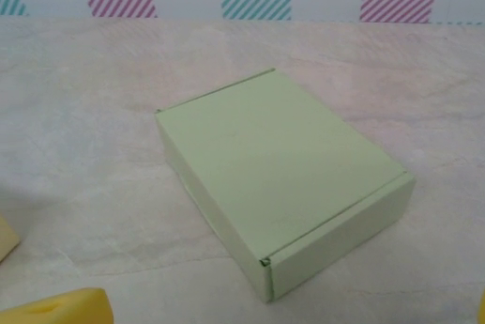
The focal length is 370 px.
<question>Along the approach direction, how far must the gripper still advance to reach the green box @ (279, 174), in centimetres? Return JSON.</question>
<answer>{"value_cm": 12.4}</answer>
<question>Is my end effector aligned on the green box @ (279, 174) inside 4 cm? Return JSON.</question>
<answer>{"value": true}</answer>
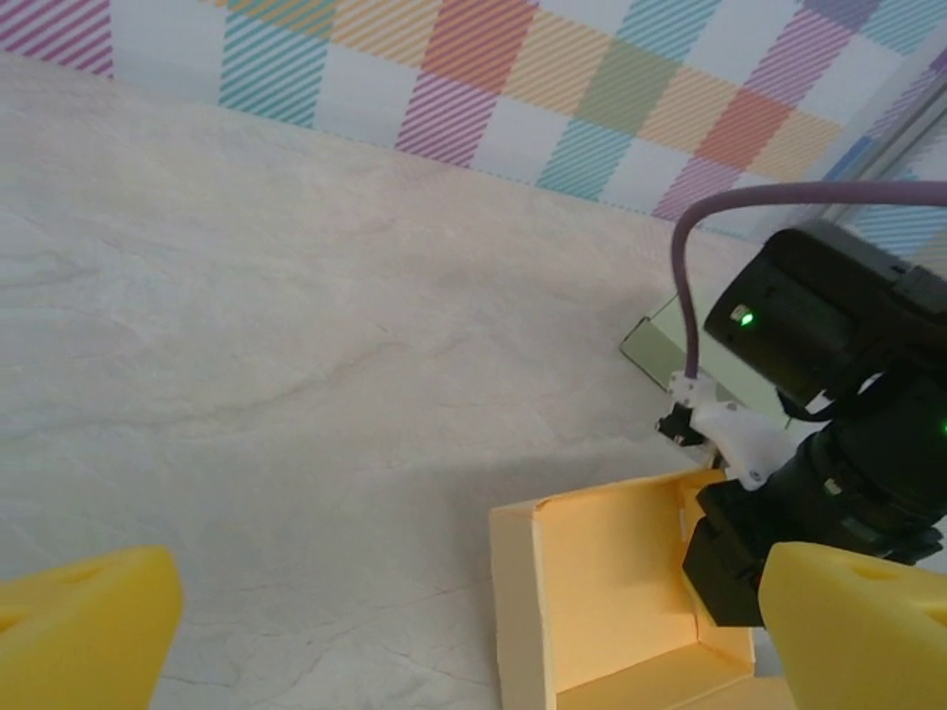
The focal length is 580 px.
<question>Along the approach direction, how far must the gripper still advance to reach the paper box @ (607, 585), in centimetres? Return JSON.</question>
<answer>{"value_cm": 17.3}</answer>
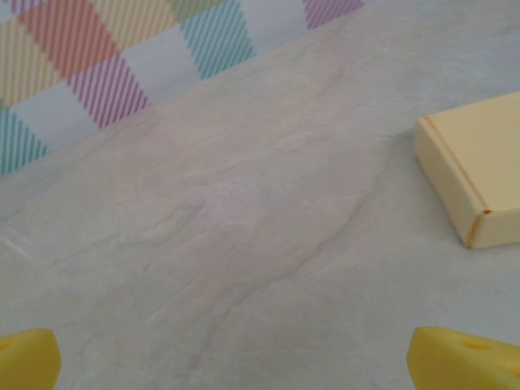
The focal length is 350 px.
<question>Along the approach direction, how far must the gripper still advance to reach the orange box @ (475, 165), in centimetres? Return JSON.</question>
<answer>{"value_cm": 15.6}</answer>
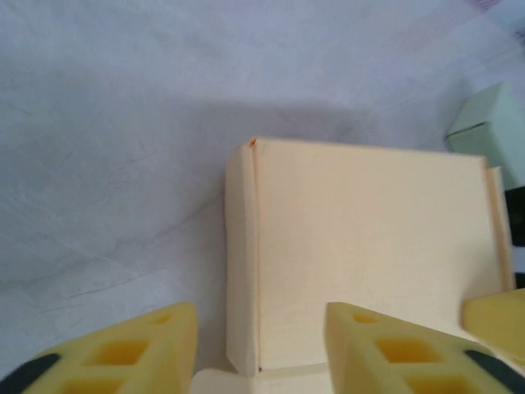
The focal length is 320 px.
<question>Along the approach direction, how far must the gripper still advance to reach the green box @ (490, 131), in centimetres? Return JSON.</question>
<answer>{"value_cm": 24.3}</answer>
